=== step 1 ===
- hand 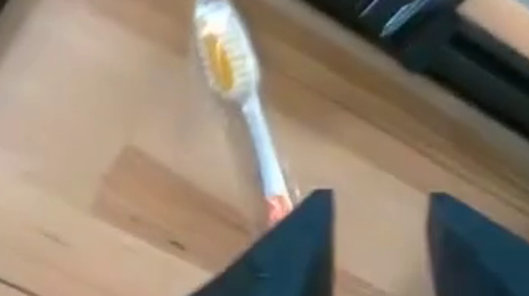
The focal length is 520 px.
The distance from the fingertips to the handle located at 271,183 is 7 cm.
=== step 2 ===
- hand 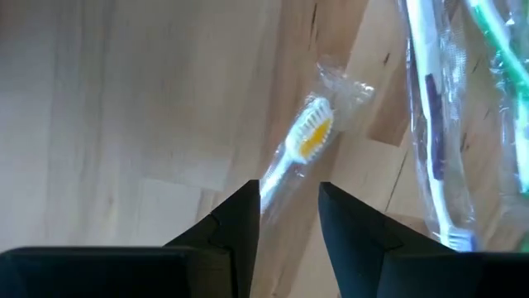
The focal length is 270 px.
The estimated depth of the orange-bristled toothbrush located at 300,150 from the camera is 13 cm.
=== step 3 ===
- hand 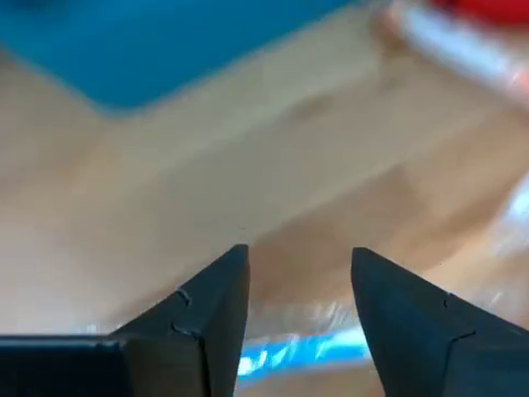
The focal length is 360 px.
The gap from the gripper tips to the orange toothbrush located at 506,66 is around 14 cm.
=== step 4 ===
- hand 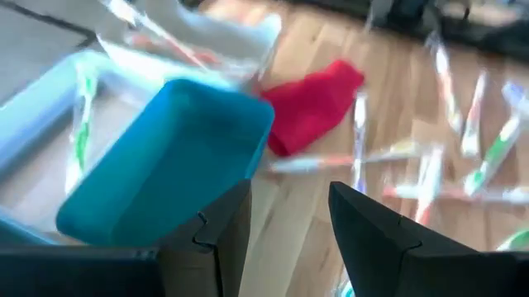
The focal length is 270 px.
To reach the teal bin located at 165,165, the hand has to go left.
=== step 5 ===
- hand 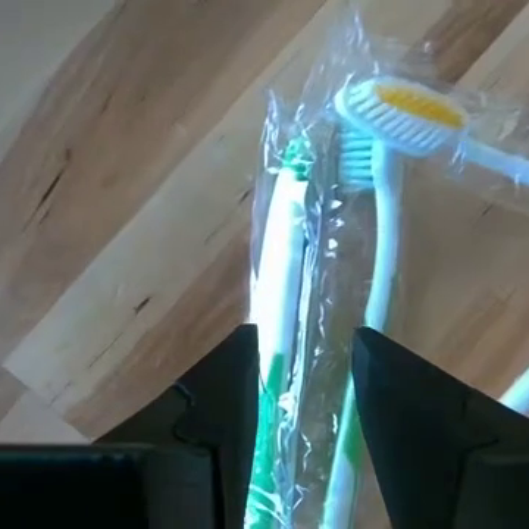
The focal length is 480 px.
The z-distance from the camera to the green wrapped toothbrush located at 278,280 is 13 cm.
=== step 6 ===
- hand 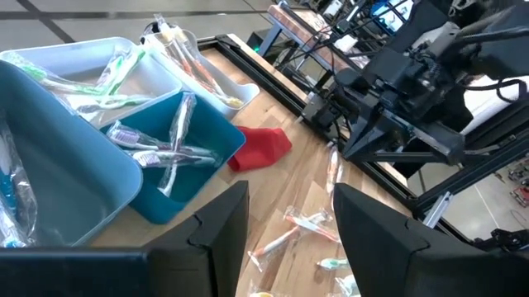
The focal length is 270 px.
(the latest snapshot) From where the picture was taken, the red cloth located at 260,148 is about 52 cm away.
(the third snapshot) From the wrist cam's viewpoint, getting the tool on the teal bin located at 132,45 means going up.
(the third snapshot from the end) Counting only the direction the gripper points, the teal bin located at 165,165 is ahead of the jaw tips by 19 cm.
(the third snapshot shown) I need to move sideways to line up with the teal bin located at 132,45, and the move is 5 cm to the left.
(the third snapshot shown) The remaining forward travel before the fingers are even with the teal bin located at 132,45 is 3 cm.
